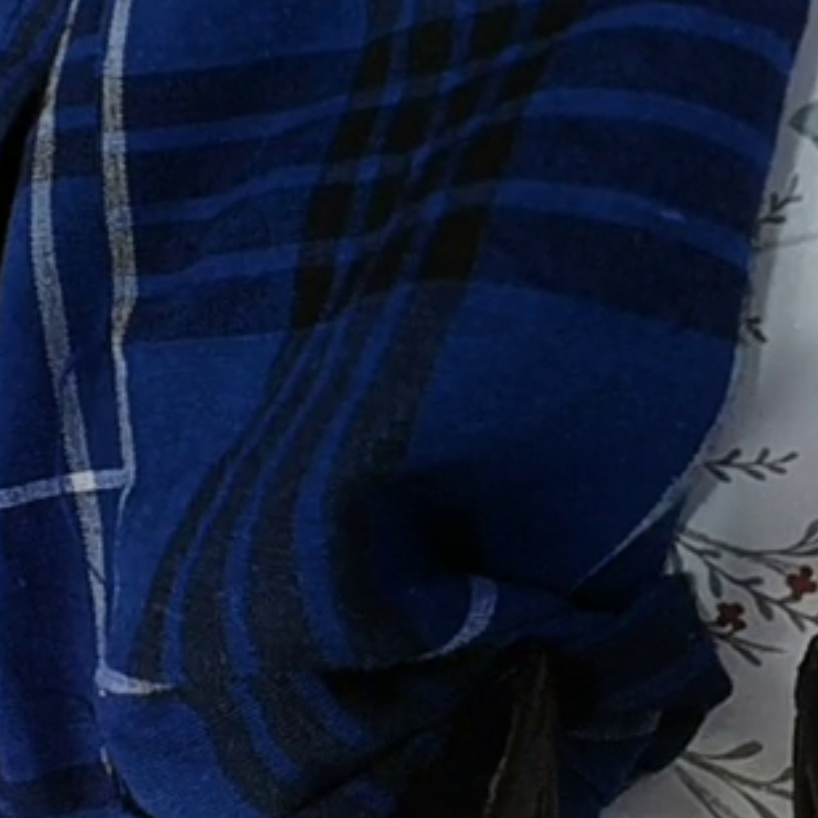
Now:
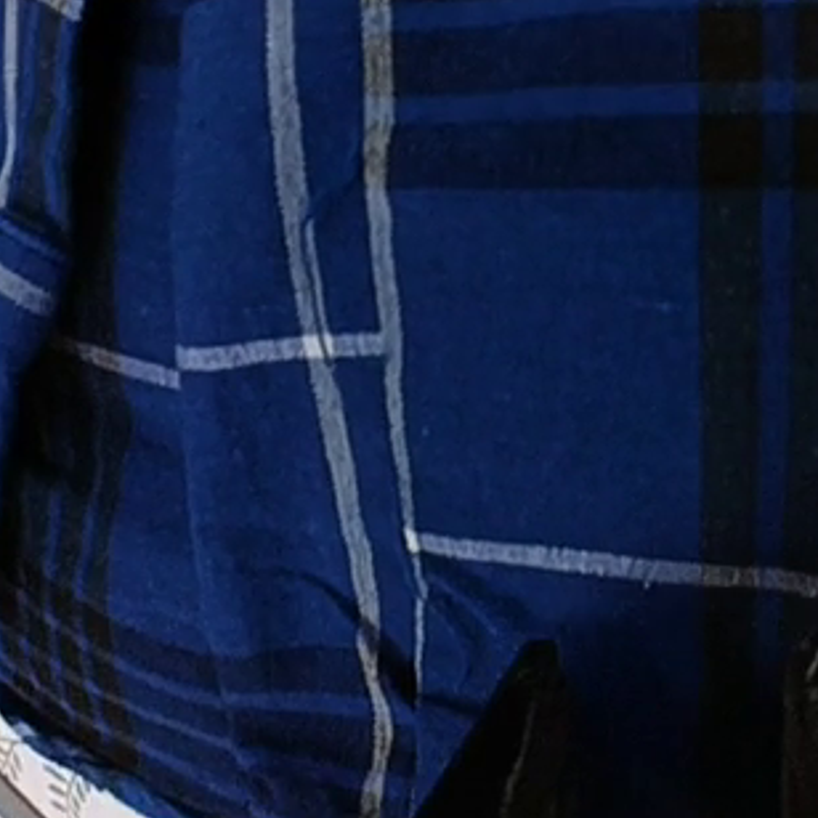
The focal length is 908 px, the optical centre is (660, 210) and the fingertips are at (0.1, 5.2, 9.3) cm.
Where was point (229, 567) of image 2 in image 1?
[14, 690]
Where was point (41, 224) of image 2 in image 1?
out of view
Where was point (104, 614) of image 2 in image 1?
out of view
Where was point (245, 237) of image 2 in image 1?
[21, 393]
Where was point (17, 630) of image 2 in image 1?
out of view
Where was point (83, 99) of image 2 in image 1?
out of view
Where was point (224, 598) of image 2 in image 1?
[10, 722]
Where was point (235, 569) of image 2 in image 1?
[18, 692]
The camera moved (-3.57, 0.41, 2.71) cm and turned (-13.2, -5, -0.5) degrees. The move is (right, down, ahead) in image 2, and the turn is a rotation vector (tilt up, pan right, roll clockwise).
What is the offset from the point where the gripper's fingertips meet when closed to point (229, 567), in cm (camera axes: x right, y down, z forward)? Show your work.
Match in image 1: (14, 690)
Lens distortion: too large to triangulate
Depth ≈ 10.4 cm
Right of the camera ≈ -5.7 cm
Down from the camera ≈ 4.7 cm
Offset = (right, down, depth) − fingertips = (-5.7, 4.7, 10.4) − (0.1, 5.2, 9.3) = (-5.8, -0.5, 1.1) cm
Between the fingers? no
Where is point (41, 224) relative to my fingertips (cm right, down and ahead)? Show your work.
Match in image 1: out of view, so can't triangulate
Depth ≈ 10.7 cm
Right of the camera ≈ -8.7 cm
Down from the camera ≈ 0.2 cm
Offset = (right, down, depth) − fingertips = (-8.7, 0.2, 10.7) − (0.1, 5.2, 9.3) = (-8.8, -5.0, 1.4) cm
Between the fingers? no
